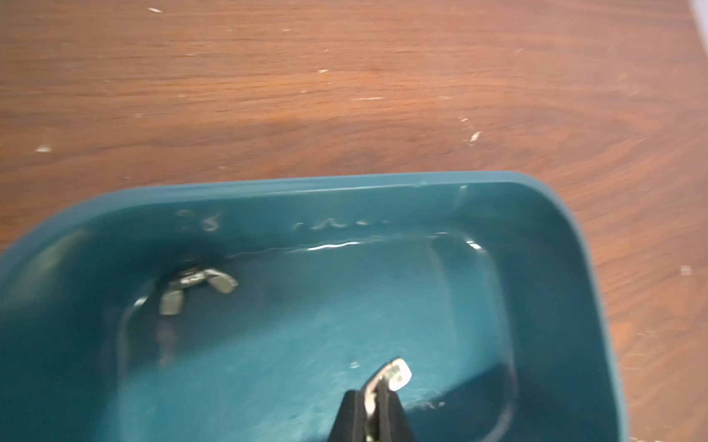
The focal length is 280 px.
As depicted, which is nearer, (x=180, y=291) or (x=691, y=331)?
(x=180, y=291)

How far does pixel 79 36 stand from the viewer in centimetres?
15.9

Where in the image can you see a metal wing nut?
(396, 377)

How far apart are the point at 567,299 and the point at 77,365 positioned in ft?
0.800

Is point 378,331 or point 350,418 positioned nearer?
point 350,418

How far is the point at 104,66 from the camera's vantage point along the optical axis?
0.160 m

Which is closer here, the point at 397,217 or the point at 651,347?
the point at 397,217

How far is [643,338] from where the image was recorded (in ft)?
0.803

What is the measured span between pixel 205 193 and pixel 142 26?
136 mm

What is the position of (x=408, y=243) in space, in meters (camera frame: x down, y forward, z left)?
(0.015, 0.185, -0.037)

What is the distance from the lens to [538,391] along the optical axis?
17.5 centimetres

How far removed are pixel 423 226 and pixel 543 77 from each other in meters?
0.205

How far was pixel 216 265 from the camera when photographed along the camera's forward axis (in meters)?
0.152

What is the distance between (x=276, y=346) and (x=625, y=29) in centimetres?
49.0

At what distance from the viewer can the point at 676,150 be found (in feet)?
1.044

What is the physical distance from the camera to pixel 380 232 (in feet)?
0.584

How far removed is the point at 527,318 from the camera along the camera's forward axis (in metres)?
0.185

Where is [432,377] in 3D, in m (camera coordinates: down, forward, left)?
(0.094, 0.172, -0.050)
